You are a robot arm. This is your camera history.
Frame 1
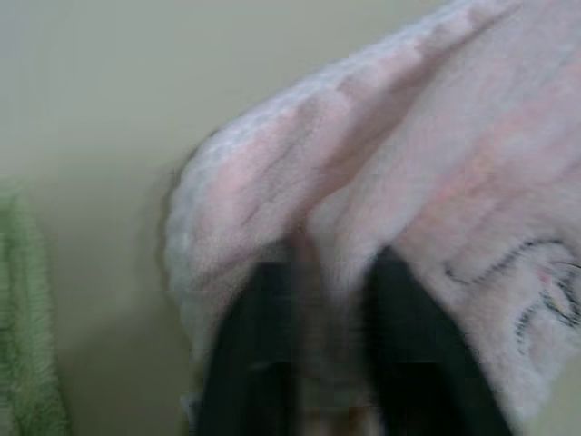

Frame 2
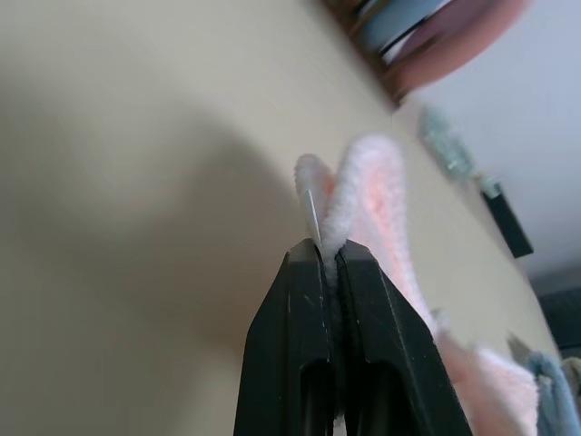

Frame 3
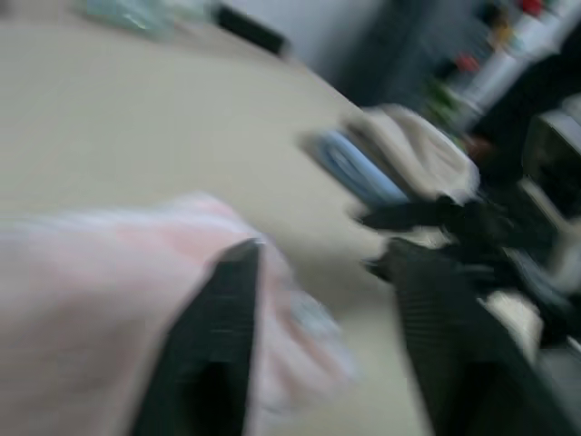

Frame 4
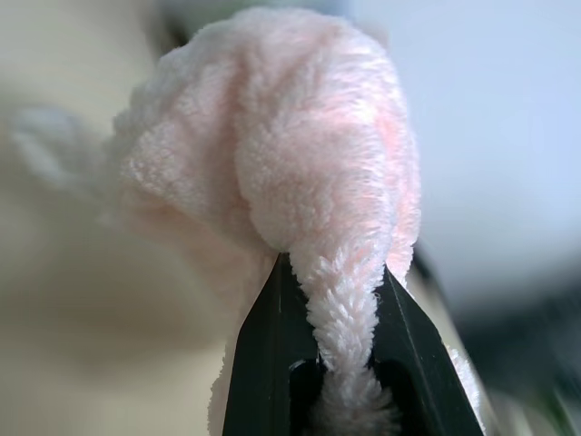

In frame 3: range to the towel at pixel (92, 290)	6 in
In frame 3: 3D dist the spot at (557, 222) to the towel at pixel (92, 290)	9 in
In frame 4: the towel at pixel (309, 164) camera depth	3 in
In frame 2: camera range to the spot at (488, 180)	33 in
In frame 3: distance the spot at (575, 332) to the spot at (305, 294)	6 in
